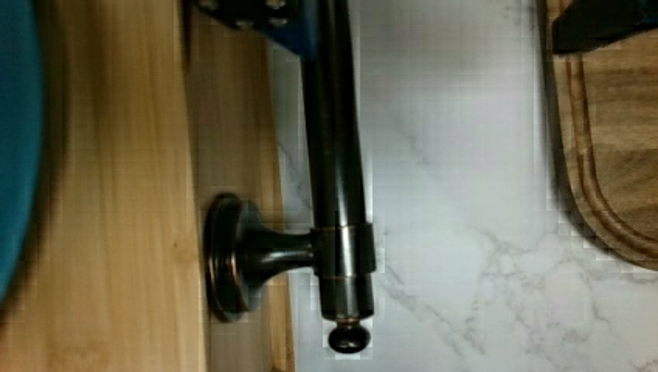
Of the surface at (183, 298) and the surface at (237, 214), the surface at (183, 298) is higher.
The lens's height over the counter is 275 millimetres.
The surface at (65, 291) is 133 millimetres above the counter.
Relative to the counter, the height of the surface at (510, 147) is 0 millimetres.
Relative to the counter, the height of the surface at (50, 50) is 131 millimetres.
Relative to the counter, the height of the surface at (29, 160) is 154 millimetres.
